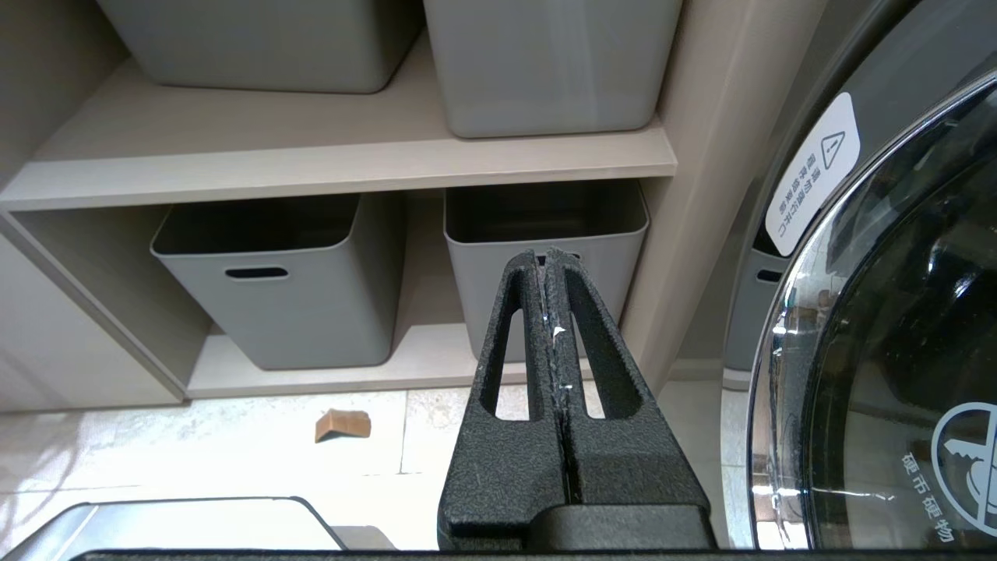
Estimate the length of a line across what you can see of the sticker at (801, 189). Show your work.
Actual size ≈ 8.8 cm
Opposite edges: (769, 234), (854, 117)
Size in the image = sqrt((854 - 769)^2 + (234 - 117)^2) = 145 px
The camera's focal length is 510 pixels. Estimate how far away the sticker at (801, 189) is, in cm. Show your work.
Depth = focal length * actual size / size in the image = 510 * 8.8 / 145 = 31.0 cm
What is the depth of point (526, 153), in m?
0.552
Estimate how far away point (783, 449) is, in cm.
34.4
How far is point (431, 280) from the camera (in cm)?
95.4
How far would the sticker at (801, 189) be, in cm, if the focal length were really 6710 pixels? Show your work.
Depth = focal length * actual size / size in the image = 6710 * 8.8 / 145 = 407.2 cm
